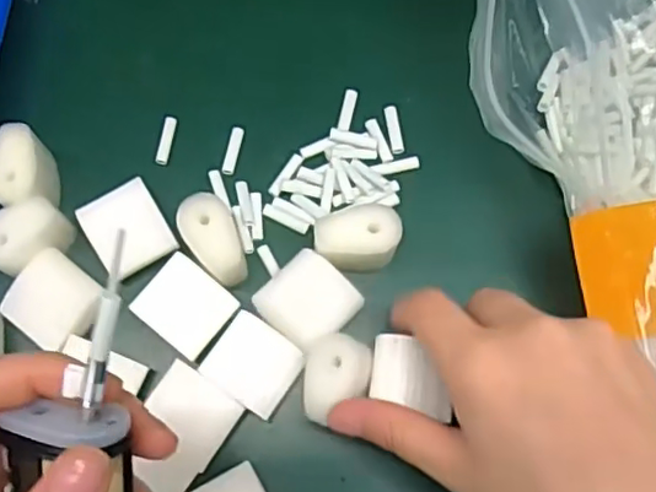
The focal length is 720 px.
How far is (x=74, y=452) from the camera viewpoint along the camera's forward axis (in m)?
0.175

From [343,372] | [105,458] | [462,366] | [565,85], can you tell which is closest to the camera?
[105,458]

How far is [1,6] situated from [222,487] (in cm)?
24.0

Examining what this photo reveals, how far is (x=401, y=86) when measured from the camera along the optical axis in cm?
35.0

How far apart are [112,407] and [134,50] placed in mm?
218

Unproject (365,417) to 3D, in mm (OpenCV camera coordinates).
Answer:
(14, 64, 268)

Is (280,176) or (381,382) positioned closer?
(381,382)

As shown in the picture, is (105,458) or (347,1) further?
(347,1)

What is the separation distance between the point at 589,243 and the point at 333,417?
12.2cm

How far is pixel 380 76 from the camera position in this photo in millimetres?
351

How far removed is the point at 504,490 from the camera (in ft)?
0.746

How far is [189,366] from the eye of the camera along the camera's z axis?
0.982 feet

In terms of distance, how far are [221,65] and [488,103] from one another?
0.433ft

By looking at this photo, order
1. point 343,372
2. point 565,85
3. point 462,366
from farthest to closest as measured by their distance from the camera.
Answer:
point 565,85, point 343,372, point 462,366

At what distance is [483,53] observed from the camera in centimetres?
30.9

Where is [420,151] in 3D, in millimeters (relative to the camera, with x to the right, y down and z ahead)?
(44, -44, 341)

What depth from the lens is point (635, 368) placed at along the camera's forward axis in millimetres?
236

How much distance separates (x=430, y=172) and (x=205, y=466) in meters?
0.166

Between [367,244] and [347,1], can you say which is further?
[347,1]

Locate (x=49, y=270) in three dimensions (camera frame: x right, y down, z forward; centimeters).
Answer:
(-12.0, 1.1, 30.6)

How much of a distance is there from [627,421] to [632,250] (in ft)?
0.301

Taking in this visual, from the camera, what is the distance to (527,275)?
32.1cm

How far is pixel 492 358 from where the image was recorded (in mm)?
239
